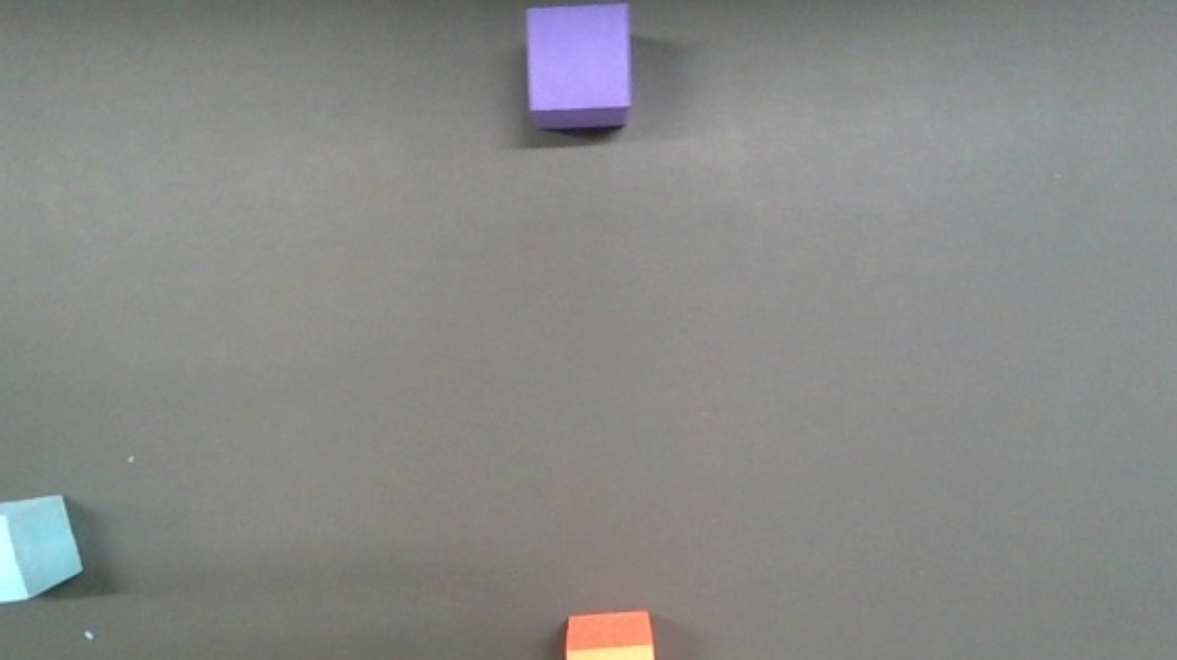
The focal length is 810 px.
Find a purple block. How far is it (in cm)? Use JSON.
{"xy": [576, 42], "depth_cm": 49.0}
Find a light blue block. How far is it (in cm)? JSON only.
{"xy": [11, 550], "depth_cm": 55.9}
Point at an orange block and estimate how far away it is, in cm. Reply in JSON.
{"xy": [609, 646], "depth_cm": 56.1}
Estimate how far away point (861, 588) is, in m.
0.601
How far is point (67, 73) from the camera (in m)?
0.555
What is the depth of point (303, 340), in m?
0.583
